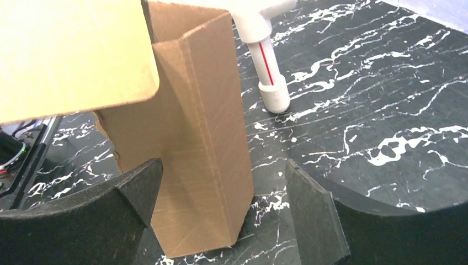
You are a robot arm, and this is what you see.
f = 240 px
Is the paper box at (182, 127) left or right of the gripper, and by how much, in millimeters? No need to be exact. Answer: Left by 23 mm
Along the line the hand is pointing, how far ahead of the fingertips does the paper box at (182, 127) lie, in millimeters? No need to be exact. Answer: 13 mm
